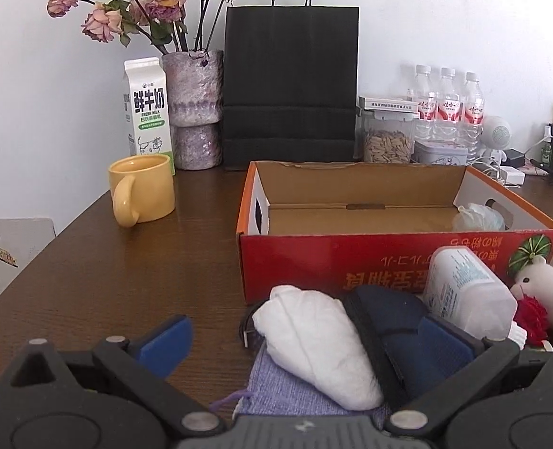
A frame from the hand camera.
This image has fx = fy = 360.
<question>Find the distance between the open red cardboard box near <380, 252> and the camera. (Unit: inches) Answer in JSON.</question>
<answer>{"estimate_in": 11}</answer>
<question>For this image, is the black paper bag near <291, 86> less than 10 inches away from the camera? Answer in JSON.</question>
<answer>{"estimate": false}</answer>
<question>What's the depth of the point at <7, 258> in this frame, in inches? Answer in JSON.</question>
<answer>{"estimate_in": 37}</answer>
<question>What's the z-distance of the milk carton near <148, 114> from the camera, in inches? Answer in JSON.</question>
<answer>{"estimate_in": 24}</answer>
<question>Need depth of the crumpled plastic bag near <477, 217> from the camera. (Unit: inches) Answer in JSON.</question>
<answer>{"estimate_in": 14}</answer>
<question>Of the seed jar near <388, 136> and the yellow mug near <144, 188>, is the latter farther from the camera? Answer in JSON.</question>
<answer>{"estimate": false}</answer>
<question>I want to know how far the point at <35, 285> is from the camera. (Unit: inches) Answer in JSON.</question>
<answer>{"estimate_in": 13}</answer>
